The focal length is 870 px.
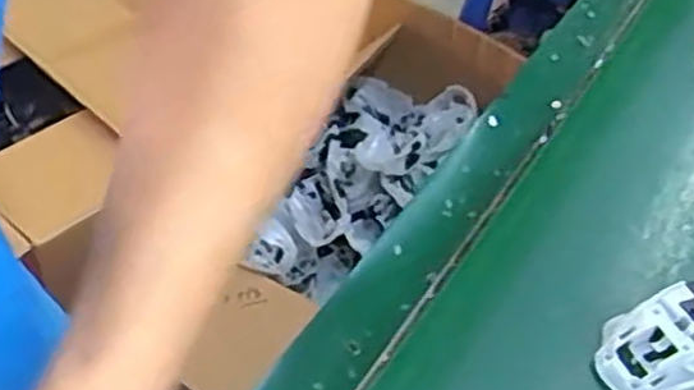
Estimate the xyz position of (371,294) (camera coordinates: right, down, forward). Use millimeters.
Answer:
(15, 63, 548)

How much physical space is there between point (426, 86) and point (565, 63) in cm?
39.7

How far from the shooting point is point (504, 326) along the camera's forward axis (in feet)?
1.84

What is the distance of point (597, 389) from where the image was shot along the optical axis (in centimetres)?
52.8

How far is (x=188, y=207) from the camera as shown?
25.3 cm

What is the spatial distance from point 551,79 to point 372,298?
298 mm

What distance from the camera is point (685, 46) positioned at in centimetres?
81.1

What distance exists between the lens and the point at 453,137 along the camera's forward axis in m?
1.10

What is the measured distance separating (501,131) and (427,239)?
0.449 ft

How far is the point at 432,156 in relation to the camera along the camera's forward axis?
41.50 inches

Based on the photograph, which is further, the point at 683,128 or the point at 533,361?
the point at 683,128

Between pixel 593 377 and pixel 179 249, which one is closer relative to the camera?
pixel 179 249

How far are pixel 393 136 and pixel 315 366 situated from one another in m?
0.59

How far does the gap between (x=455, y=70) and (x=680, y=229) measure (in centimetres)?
51.3

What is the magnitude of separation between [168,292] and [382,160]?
797 millimetres

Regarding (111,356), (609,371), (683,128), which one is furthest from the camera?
(683,128)

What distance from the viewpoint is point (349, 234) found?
1002mm

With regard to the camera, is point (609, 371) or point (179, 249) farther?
point (609, 371)

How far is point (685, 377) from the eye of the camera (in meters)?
0.51

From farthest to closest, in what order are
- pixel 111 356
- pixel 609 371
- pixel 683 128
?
pixel 683 128 > pixel 609 371 > pixel 111 356

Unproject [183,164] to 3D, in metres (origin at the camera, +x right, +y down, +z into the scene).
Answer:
(-0.049, -0.009, 0.259)

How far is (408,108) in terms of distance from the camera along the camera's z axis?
1170 mm

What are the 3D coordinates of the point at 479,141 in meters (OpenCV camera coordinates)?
(0.105, -0.042, 0.689)
